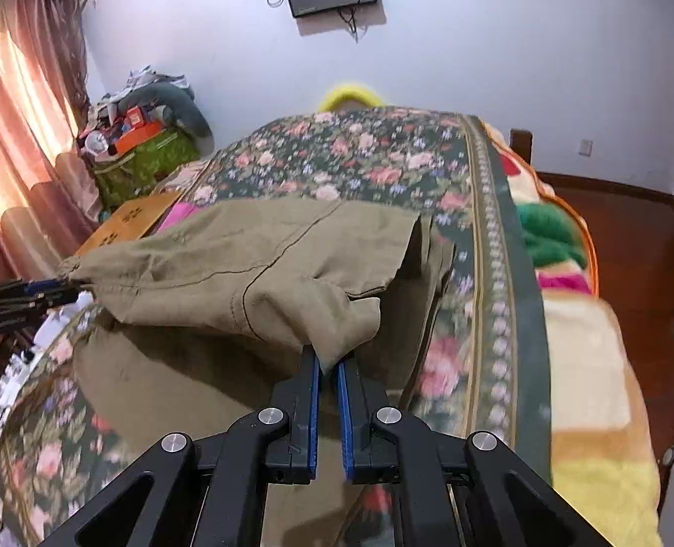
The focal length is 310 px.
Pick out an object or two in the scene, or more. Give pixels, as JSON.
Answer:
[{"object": "pants", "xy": [258, 270]}, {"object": "khaki cloth", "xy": [173, 375]}]

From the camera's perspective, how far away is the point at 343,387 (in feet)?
0.306

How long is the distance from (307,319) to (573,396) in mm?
196

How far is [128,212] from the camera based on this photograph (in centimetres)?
86.6

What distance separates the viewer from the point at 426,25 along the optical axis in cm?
100.6

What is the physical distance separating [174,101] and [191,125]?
191 mm

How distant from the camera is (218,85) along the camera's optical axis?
54.95 inches

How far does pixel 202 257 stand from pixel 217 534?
17.4 cm

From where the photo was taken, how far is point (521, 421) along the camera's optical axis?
0.522ft

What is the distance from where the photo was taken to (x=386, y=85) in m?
1.264

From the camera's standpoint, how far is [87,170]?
1397 millimetres

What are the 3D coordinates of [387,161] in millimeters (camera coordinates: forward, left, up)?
(563, -97, 215)

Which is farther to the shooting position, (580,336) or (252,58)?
(252,58)

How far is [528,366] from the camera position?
7.32 inches

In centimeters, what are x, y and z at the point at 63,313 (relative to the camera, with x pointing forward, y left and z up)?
(48.6, 61.0, -8.6)

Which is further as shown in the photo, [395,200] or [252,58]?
[252,58]

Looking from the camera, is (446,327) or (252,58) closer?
(446,327)

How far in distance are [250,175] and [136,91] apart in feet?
4.339
